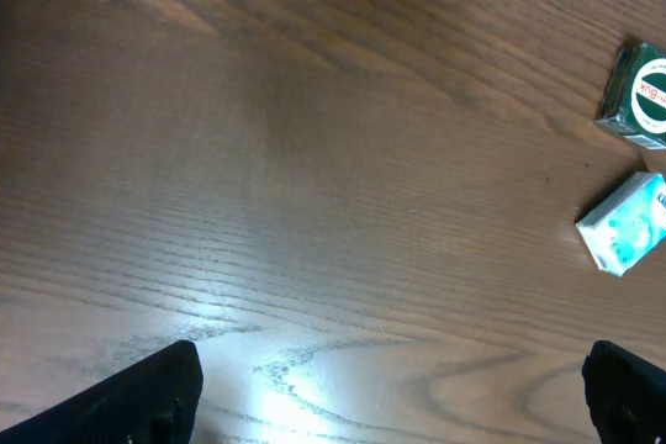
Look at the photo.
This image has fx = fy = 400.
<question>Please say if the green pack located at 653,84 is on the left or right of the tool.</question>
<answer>right</answer>
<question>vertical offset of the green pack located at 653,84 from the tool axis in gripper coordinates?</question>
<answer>3.4 cm up</answer>
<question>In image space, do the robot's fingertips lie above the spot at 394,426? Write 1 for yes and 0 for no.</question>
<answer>1</answer>
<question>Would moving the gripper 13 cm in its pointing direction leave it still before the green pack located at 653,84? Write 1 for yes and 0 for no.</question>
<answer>1</answer>
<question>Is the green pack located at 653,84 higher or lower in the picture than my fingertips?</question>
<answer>higher</answer>
